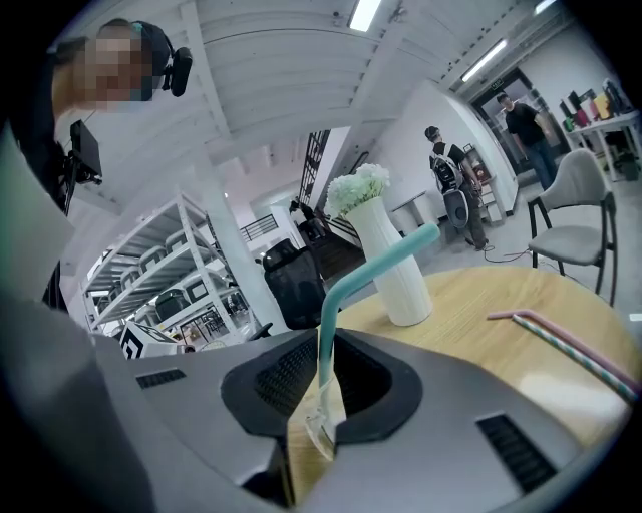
Question: farther from camera: the spot at pixel (446,328) or the spot at pixel (201,261)? Answer in a sentence.
Answer: The spot at pixel (201,261) is further.

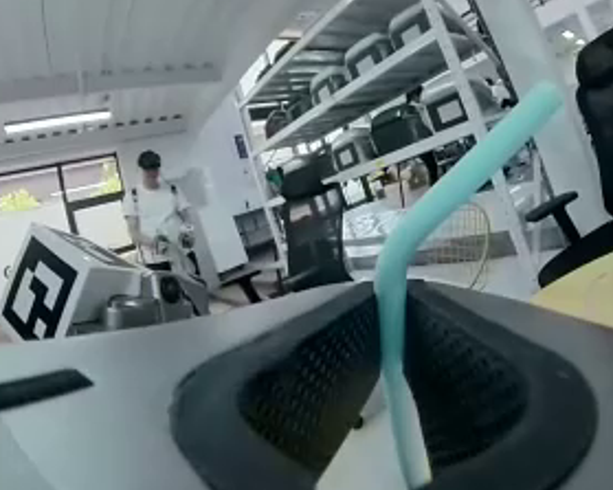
Question: farther from camera: the teal straw at (396,260) or the spot at pixel (376,75)? Answer in a sentence.
Answer: The spot at pixel (376,75) is further.

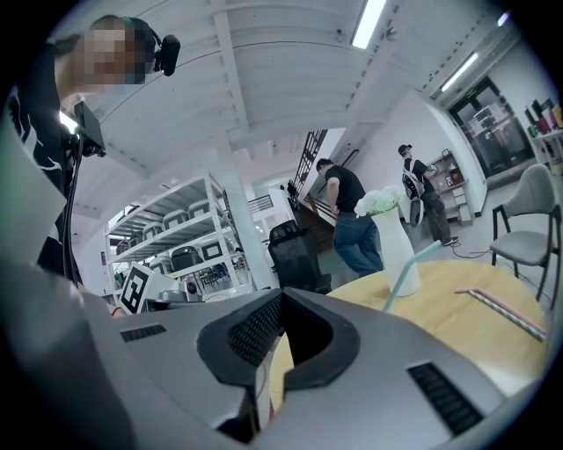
Question: farther from camera: the straw at (402,280) or the spot at pixel (362,234)? Answer in a sentence.
Answer: The spot at pixel (362,234) is further.

